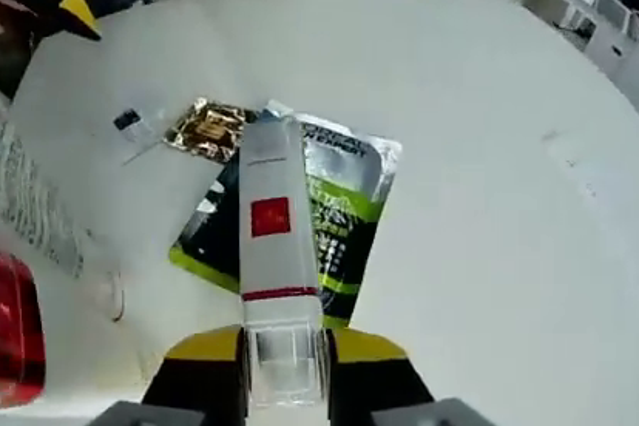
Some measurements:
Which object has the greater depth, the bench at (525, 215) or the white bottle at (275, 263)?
the bench

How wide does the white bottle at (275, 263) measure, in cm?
2.7 cm

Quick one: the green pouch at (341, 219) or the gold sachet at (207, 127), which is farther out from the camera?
the gold sachet

